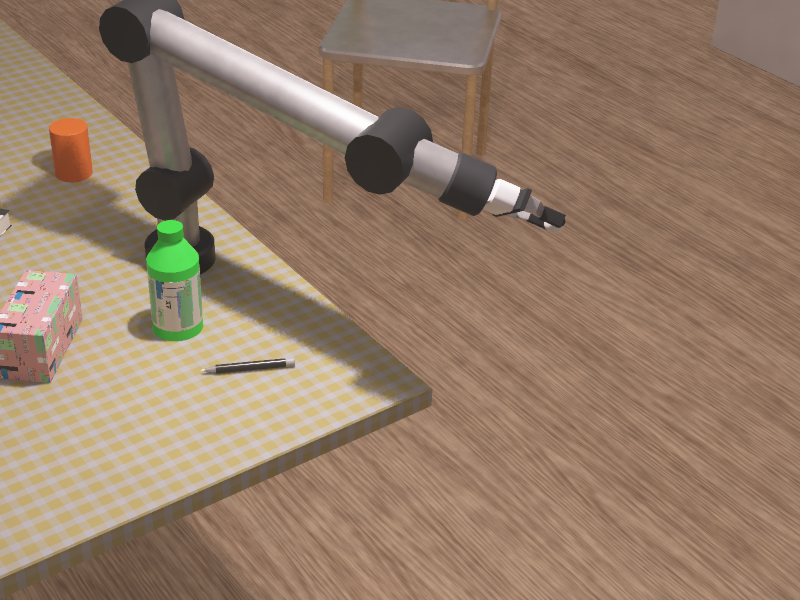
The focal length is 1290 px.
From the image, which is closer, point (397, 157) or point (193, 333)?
point (397, 157)

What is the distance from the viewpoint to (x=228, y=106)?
4.090 meters

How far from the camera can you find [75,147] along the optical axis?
1.869 meters

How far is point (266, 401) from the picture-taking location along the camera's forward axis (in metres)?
1.499

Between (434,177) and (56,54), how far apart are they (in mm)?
3285

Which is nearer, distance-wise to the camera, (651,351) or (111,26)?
(111,26)

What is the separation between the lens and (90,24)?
4.585 meters

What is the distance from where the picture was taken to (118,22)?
152.2 centimetres

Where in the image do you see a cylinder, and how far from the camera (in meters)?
(71, 150), 1.869 meters

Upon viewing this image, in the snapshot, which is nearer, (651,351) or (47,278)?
(47,278)

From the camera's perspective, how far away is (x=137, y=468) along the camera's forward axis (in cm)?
139.8

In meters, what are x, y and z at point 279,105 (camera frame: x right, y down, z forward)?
(-0.134, -0.216, 1.440)

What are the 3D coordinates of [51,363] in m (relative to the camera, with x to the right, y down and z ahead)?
(-0.407, 0.074, 1.510)

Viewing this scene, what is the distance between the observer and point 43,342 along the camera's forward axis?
1.479 metres

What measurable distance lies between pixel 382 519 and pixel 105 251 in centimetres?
105.4

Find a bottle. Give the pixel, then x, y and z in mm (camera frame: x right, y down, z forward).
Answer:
[174, 285], at (-268, -17, 1542)

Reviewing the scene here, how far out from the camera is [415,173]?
138.9cm

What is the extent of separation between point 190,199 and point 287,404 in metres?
0.321

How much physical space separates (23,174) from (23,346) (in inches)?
19.92
